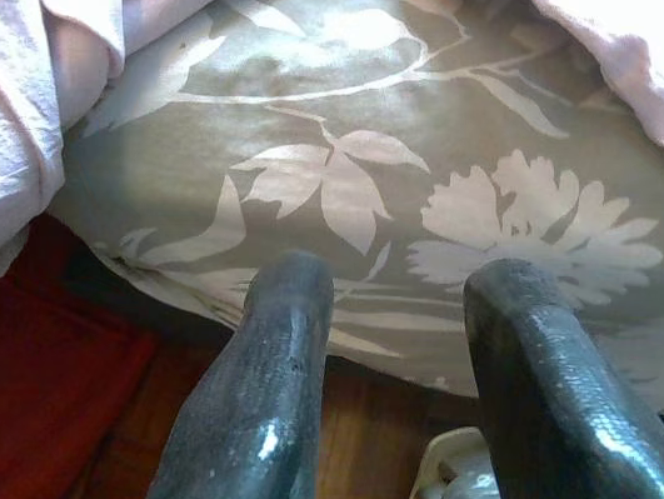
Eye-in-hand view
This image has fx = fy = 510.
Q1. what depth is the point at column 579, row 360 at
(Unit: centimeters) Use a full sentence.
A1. In this image, the depth of the point at column 579, row 360 is roughly 6.2 cm.

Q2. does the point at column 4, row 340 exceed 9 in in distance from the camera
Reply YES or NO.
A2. YES

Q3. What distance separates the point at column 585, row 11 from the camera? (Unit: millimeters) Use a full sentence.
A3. The camera is separated from the point at column 585, row 11 by 185 mm.

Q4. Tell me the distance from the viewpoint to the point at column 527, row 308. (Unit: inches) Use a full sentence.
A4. Seen from the camera, the point at column 527, row 308 lies at a depth of 3.0 in.

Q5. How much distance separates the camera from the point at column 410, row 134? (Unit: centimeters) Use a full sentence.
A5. The point at column 410, row 134 sits 22.5 cm from the camera.

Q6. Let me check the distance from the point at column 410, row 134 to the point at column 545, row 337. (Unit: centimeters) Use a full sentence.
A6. The vector from the point at column 410, row 134 to the point at column 545, row 337 has a length of 17.1 cm.

